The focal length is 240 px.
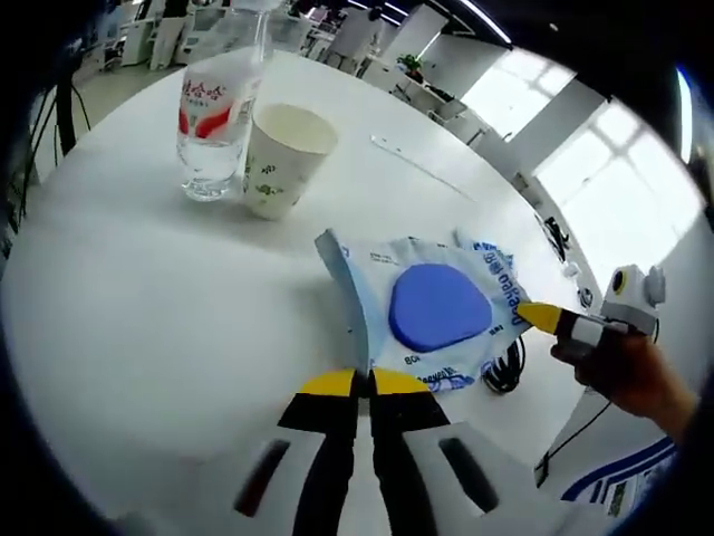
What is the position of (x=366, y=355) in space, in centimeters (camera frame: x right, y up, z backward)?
(0.1, -4.8, -11.9)

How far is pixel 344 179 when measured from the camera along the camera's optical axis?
27.6 centimetres

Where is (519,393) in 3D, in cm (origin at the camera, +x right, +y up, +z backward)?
(22.3, -18.4, -24.7)

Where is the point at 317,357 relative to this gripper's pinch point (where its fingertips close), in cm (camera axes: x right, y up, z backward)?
(-3.0, -1.4, -2.9)

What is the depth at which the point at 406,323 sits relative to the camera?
149 millimetres

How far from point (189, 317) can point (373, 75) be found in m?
3.163

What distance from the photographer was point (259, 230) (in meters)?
0.179

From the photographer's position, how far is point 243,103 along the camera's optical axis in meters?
0.108

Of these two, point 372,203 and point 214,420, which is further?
point 372,203

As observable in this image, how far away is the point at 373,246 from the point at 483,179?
75.4 cm

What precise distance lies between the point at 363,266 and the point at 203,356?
0.122 m

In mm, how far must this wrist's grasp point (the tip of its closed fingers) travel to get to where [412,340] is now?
39

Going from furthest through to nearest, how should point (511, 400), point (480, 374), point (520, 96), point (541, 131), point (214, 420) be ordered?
point (520, 96), point (541, 131), point (511, 400), point (480, 374), point (214, 420)

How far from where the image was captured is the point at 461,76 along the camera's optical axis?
3.395 m

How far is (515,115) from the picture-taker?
243.7 cm

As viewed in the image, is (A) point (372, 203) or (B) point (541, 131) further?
(B) point (541, 131)

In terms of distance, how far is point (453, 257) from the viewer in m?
0.208

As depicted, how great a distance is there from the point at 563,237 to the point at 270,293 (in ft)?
5.963

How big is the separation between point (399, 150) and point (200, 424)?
495 mm

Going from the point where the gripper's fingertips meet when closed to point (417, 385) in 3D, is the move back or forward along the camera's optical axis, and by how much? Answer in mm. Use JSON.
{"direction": "back", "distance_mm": 34}

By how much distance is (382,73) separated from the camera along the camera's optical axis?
86.27 inches

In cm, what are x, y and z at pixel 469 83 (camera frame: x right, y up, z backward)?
(205.3, 356.6, -323.9)

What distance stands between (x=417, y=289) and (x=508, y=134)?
3607mm

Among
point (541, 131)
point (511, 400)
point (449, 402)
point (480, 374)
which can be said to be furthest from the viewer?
point (541, 131)

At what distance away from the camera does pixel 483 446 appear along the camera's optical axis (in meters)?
0.047

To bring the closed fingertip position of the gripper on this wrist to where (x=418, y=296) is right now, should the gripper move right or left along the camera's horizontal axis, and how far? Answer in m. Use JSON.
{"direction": "right", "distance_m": 0.042}
